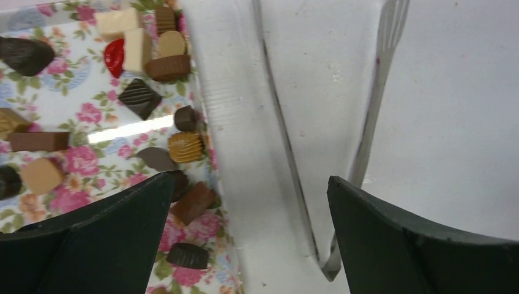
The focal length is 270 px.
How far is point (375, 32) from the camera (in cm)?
26.1
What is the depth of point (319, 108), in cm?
25.7
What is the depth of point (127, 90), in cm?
21.8
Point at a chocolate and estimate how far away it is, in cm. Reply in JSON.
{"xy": [141, 99], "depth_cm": 21.9}
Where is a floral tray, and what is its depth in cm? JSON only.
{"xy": [63, 99], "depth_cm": 22.6}
